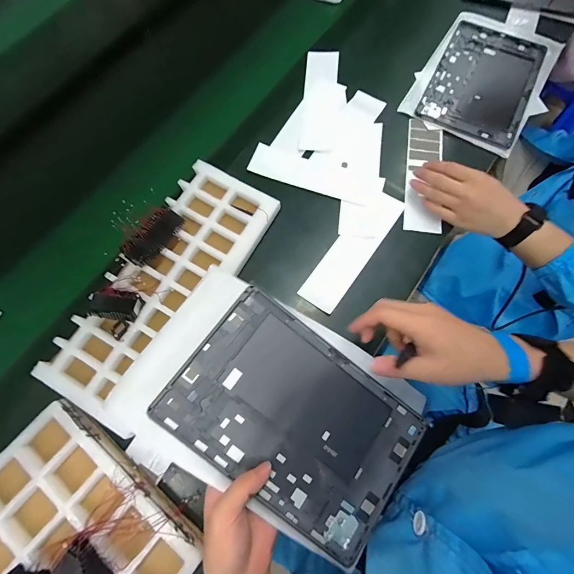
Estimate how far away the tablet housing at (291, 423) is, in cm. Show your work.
Opposite edges: (184, 361), (390, 496)
Real span ≈ 26.1 cm
Span in the image = sqrt((390 - 184)^2 + (496 - 361)^2) = 246 px
Focal length ≈ 320 px
Depth = focal length * real span / span in the image = 320 * 26.1 / 246 = 34.0 cm
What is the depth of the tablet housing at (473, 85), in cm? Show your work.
Opposite edges: (499, 31), (460, 134)
Real span ≈ 20.2 cm
Span in the image = sqrt((499 - 460)^2 + (134 - 31)^2) = 110 px
Depth = focal length * real span / span in the image = 320 * 20.2 / 110 = 58.8 cm
